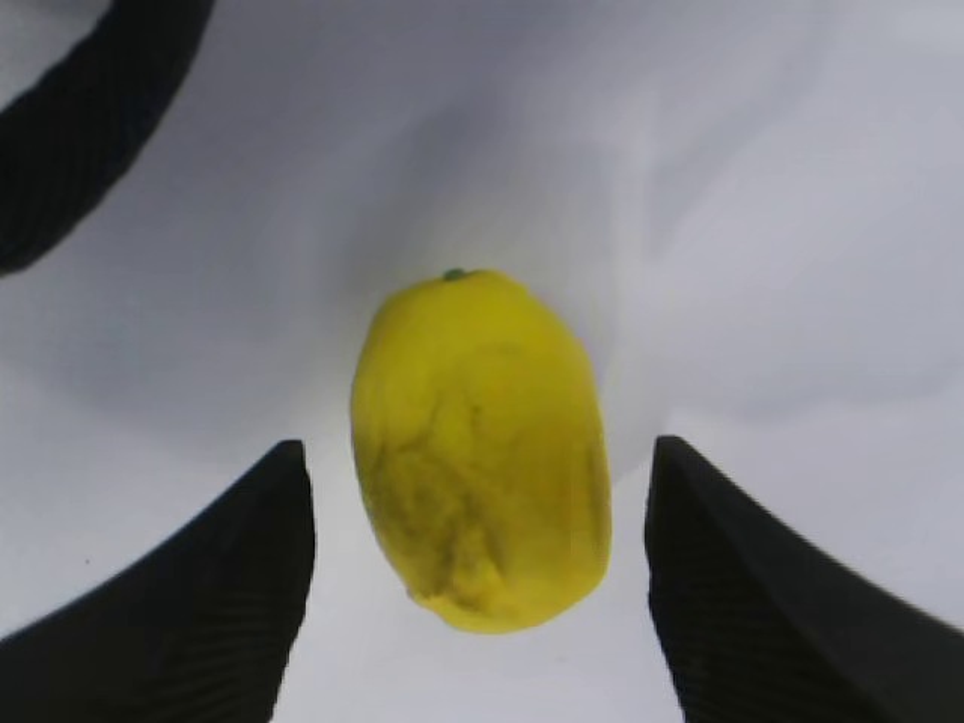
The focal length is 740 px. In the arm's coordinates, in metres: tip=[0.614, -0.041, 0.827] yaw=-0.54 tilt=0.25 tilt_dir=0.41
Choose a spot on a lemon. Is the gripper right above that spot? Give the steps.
Lemon: pixel (479, 407)
Going straight down, the gripper lands at: (474, 479)
Offset right in the image ≈ 0.002 m
Offset up in the image ≈ 0.013 m
Image right, in the arm's axes = (cos(yaw), sin(yaw)) = (cos(-0.54), sin(-0.54)) = (0.858, -0.514)
Image up, in the arm's axes = (-sin(yaw), cos(yaw)) = (0.514, 0.858)
Move = offset right × image right + offset up × image up = 0.002 × (0.858, -0.514) + 0.013 × (0.514, 0.858) = (0.008, 0.010) m
Target = tip + move = (0.614, -0.041) + (0.008, 0.010) = (0.622, -0.031) m
Distance to move = √(0.008² + 0.010²) = 0.013 m
Lined up (within 0.02 m)? 0.013 < 0.02, so yes
